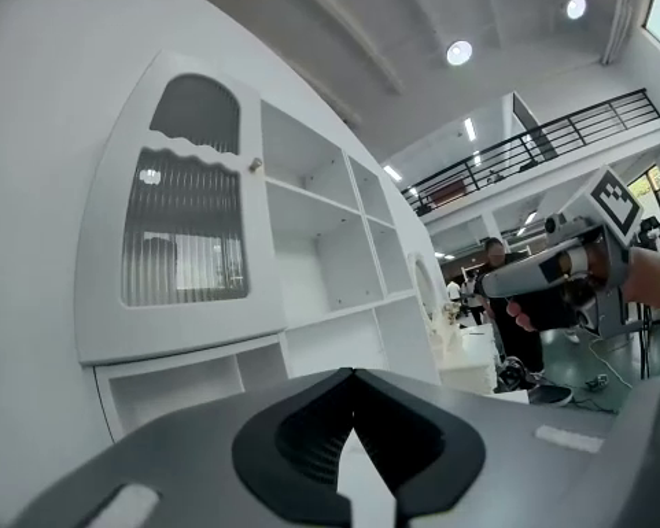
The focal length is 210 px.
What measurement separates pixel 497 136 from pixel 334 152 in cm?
659.3

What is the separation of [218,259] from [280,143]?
0.58 metres

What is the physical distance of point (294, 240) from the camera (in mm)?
753

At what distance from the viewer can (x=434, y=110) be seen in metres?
3.90

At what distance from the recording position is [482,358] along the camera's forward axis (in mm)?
999

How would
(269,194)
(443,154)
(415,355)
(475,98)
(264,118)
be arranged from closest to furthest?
(269,194)
(264,118)
(415,355)
(475,98)
(443,154)

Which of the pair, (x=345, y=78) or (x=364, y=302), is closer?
(x=364, y=302)

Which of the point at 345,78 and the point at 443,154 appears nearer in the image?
the point at 345,78

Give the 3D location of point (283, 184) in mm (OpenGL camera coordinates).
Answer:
(-111, 187, -470)

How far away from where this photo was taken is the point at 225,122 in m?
0.38

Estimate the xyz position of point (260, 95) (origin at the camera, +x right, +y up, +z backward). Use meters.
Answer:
(-0.206, 0.477, -0.487)

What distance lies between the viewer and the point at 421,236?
87.70 inches

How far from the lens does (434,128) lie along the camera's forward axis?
13.720ft

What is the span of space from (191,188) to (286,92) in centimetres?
123.3

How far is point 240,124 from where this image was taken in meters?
0.41

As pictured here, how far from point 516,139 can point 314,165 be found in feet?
15.21

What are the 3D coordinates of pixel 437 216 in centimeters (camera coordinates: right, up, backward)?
(217.1, 100.4, -385.5)

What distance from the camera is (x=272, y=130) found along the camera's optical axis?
62.5 cm

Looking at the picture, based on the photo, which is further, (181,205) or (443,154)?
(443,154)

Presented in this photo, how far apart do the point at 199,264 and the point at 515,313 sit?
0.40 meters

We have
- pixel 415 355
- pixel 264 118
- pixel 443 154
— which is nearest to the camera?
pixel 264 118

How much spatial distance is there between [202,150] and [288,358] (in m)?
0.40

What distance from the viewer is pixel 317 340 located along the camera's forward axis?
2.265 ft
